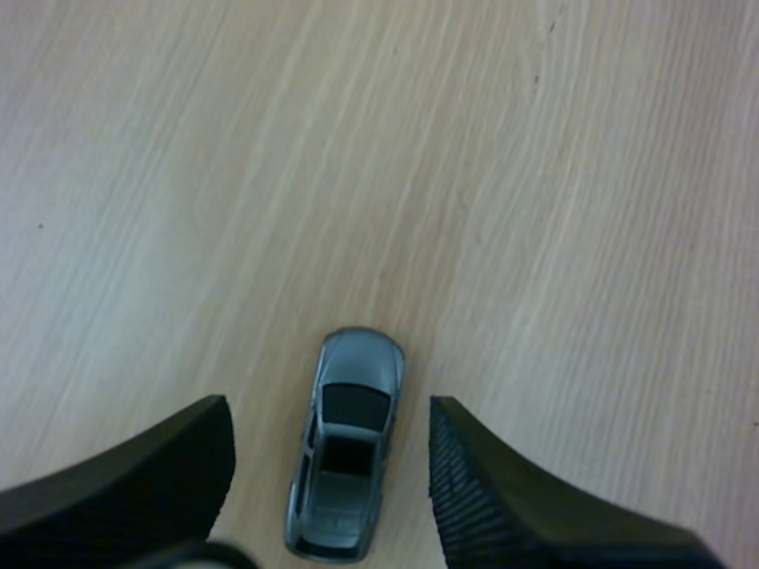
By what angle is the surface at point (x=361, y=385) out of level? around 16 degrees
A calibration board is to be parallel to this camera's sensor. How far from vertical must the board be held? around 81 degrees
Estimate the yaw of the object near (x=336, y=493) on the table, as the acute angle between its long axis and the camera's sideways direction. around 79 degrees
